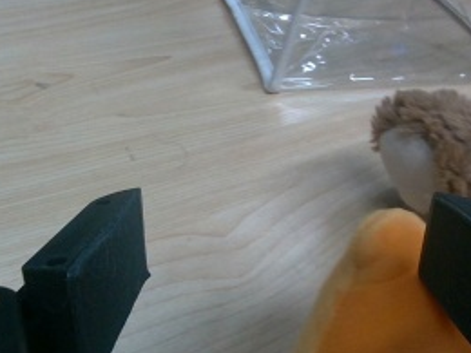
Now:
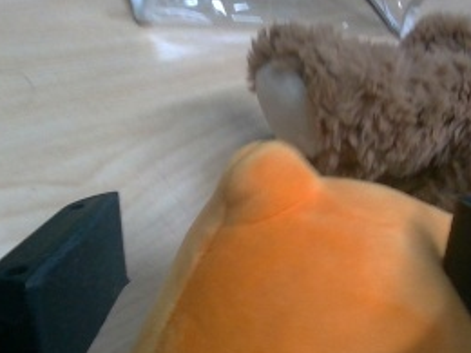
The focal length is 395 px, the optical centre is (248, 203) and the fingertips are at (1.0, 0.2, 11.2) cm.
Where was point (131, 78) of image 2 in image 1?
[263, 141]
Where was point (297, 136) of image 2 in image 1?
[423, 195]
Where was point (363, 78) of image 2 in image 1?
out of view
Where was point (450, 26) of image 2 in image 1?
out of view
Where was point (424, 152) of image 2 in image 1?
out of view
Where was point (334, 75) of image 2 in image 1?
[460, 139]
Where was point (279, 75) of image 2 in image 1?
[404, 138]
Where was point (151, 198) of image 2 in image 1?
[283, 248]
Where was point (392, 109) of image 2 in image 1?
out of view
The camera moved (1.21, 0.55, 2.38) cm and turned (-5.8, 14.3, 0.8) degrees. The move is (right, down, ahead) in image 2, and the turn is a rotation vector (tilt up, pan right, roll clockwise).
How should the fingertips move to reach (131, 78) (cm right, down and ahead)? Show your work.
Same point in image 1: (263, 141)
Lens distortion: small
With the camera's turn undone = (263, 141) rotated by (5.8, -14.3, -0.8) degrees = (161, 98)
Disparity in x = 161 - 131 = 30 px
Pixels from centre = 161 - 248 = -87 px
Depth = (focal length · move right - pixels from centre · move ahead) / disparity = (395 · 1.21 - (-87) · 2.38) / 30 = (477.95 - (-207.06)) / 30 = 685.01 / 30 = 22.8 cm
Right of the camera = (x - centre x) · depth / focal length = (131 - 248) · 22.8 / 395 = -6.8 cm
Down from the camera = (y - centre y) · depth / focal length = (78 - 203) · 22.8 / 395 = -7.2 cm
Offset = (right, down, depth) - fingertips = (-6.8, -7.2, 22.8) - (1.0, 0.2, 11.2) = (-7.8, -7.4, 11.6) cm
Between the fingers? no
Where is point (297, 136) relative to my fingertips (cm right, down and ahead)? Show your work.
Same point in image 1: (423, 195)
Lens distortion: small
With the camera's turn undone = (423, 195) rotated by (5.8, -14.3, -0.8) degrees = (315, 155)
Disparity in y = 155 - 136 = 19 px
Pixels from centre = 155 - 203 = -48 px
Depth = (focal length · move down - pixels from centre · move ahead) / disparity = (395 · 0.55 - (-48) · 2.38) / 19 = (217.25 - (-114.24)) / 19 = 331.49 / 19 = 17.4 cm
Right of the camera = (x - centre x) · depth / focal length = (297 - 248) · 17.4 / 395 = 2.2 cm
Down from the camera = (y - centre y) · depth / focal length = (136 - 203) · 17.4 / 395 = -3.0 cm
Offset = (right, down, depth) - fingertips = (2.2, -3.0, 17.4) - (1.0, 0.2, 11.2) = (1.2, -3.2, 6.2) cm
Between the fingers? no
